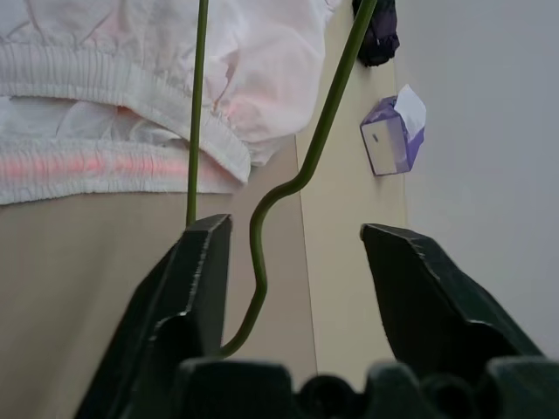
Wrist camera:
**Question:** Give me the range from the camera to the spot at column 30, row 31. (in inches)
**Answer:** 6.3 inches

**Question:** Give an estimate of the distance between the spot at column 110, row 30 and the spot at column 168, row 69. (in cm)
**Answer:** 3.7 centimetres

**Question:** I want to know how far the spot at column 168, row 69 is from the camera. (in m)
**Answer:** 0.213 metres

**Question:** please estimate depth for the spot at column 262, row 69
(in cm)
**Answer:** 28.1 centimetres

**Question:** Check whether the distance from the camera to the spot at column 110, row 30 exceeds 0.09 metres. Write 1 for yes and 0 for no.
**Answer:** 1

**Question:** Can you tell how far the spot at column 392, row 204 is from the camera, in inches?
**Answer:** 24.8 inches

